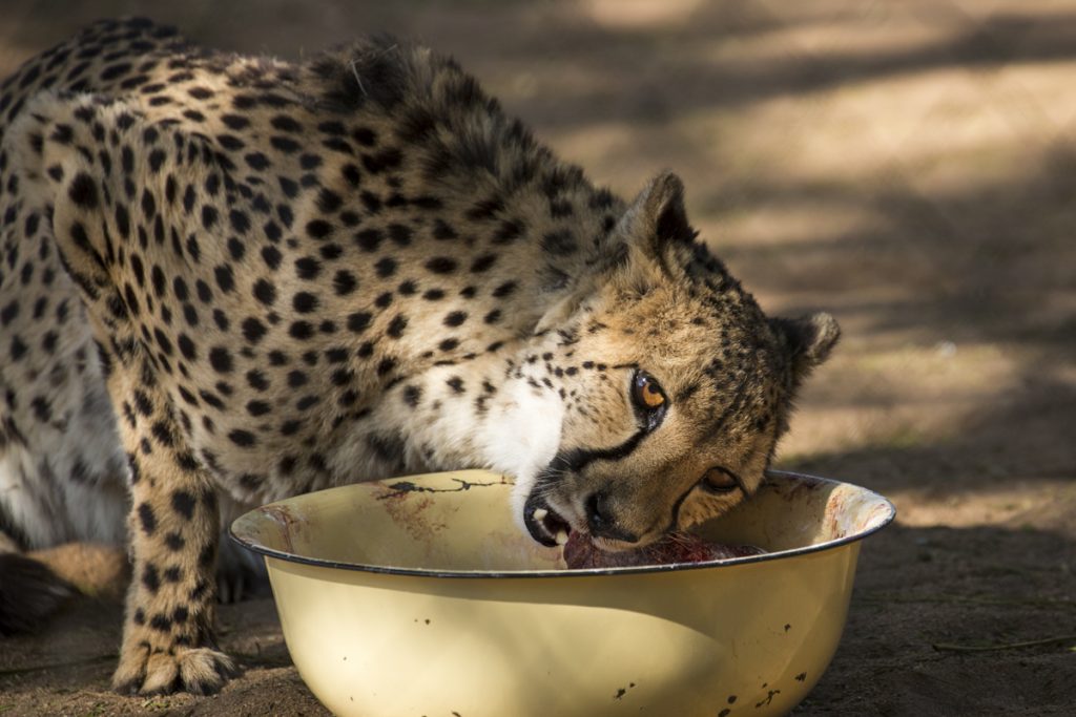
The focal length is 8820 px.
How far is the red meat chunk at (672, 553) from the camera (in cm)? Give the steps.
Edges: (562, 552), (758, 550)
True span ~ 12.4 cm
Span in pixels = sqrt((758 - 562)**2 + (552 - 550)**2) = 196 px
Distance from the camera = focal length * true span / span in pixels = 8820 * 12.4 / 196 = 558.0 cm
